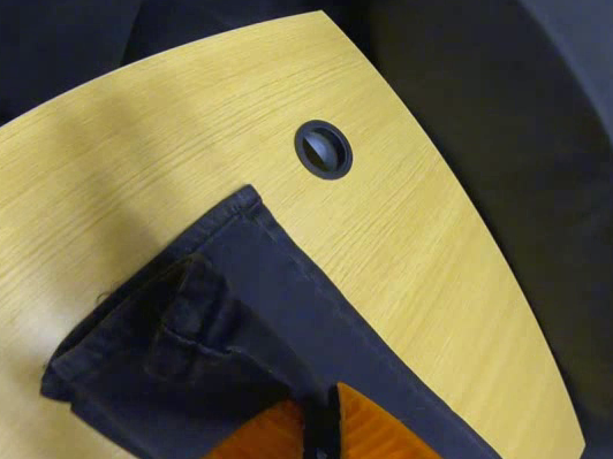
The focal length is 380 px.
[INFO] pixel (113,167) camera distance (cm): 19.8
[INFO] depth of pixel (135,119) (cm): 21.3
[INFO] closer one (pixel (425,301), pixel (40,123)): pixel (40,123)
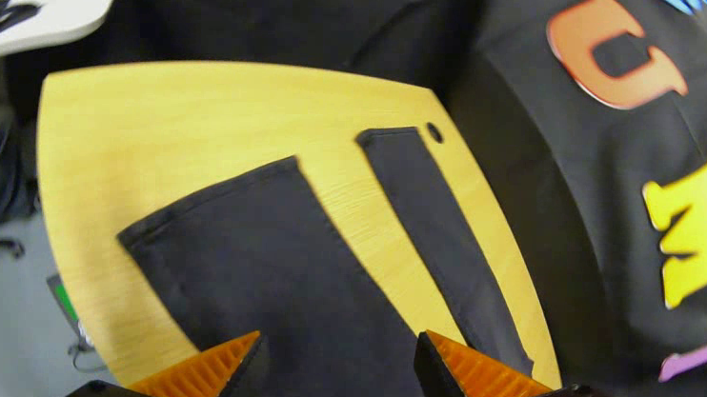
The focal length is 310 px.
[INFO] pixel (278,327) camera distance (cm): 20.2
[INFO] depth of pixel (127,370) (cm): 11.7
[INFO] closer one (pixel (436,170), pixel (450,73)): pixel (436,170)
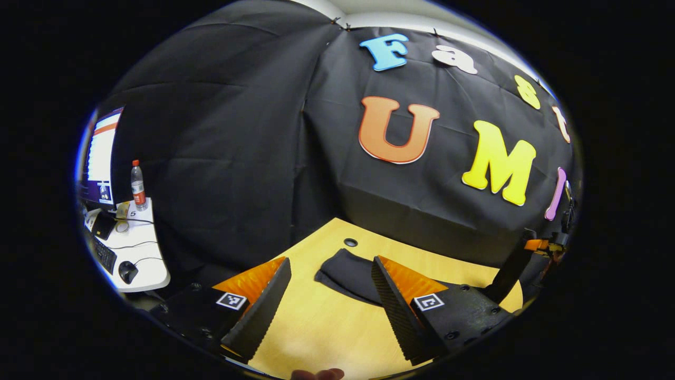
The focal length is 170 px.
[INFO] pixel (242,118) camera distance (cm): 54.8
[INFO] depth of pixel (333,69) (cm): 61.6
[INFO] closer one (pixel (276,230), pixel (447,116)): pixel (447,116)
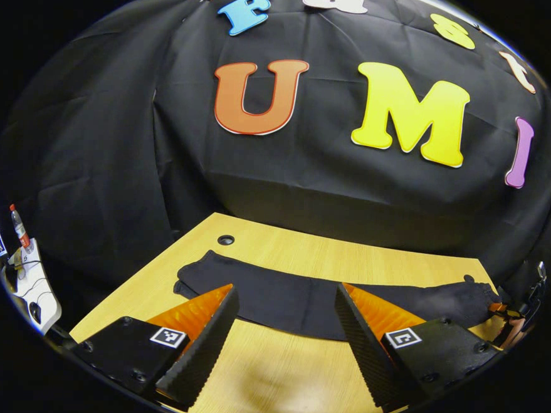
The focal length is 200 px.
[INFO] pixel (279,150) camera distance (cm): 58.2
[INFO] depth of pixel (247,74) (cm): 51.7
